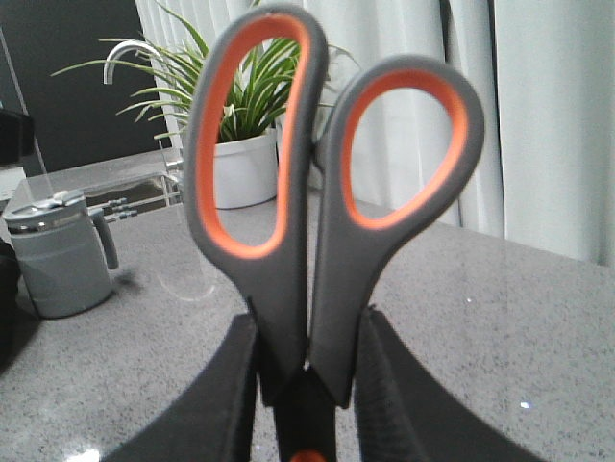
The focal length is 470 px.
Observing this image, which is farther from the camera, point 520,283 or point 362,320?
point 520,283

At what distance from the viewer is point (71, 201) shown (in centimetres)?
54.5

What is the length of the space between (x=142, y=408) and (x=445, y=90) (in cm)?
34.8

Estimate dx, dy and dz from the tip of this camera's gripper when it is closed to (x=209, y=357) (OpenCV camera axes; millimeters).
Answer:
(-92, 90, 303)

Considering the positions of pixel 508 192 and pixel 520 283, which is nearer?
pixel 520 283

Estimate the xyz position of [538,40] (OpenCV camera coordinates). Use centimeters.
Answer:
(22.9, -18.1, 47.8)

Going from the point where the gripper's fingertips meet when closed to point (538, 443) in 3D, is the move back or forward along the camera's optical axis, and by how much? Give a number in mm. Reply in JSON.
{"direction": "forward", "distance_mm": 162}

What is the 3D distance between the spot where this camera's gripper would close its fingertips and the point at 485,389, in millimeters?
259

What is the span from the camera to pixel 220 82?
0.363 feet

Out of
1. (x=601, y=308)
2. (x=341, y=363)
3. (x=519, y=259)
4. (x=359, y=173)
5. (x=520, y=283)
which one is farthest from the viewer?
(x=359, y=173)

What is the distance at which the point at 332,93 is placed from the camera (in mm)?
818

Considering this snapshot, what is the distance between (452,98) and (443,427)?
0.240ft

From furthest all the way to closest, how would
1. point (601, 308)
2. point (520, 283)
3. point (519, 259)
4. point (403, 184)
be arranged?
point (403, 184) → point (519, 259) → point (520, 283) → point (601, 308)

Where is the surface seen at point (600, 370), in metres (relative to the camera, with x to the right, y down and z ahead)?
(0.202, 0.104, 0.332)

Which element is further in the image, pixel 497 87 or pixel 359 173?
pixel 359 173

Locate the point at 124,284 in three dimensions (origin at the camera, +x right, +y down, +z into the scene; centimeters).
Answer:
(-24.8, 8.4, 62.9)

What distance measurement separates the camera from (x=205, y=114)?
0.110 meters

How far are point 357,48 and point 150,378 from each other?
0.563 meters

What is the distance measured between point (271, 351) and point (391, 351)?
1.12 inches

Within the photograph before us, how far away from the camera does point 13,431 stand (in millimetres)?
362

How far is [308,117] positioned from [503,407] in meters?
0.278

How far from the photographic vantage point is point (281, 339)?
4.17 inches

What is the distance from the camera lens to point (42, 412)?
380mm

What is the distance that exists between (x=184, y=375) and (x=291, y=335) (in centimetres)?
32.8

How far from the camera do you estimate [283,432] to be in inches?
4.39

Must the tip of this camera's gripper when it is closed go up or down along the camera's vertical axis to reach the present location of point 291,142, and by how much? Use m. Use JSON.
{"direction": "up", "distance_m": 0.050}

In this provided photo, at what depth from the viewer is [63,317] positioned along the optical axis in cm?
55.3
